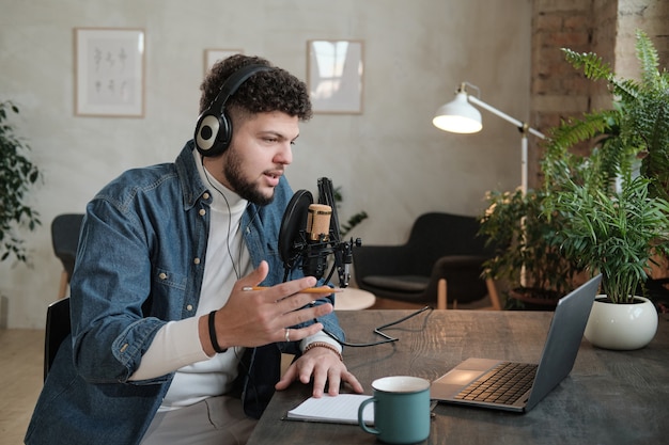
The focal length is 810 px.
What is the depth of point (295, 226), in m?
1.660
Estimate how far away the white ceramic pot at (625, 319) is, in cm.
177.3
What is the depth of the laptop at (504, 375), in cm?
144.8
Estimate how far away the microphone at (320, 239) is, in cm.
163.5
